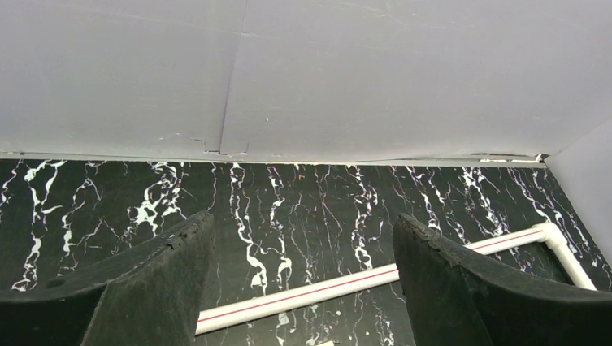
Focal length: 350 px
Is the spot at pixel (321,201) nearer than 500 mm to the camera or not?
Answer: no
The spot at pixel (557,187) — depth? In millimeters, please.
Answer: approximately 780 mm
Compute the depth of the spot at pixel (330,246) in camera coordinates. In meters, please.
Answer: approximately 0.545 m
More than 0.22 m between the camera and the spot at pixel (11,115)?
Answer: yes
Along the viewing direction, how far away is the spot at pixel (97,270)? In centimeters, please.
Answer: approximately 8.5 cm
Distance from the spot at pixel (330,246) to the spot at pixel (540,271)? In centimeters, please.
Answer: approximately 40.6 cm
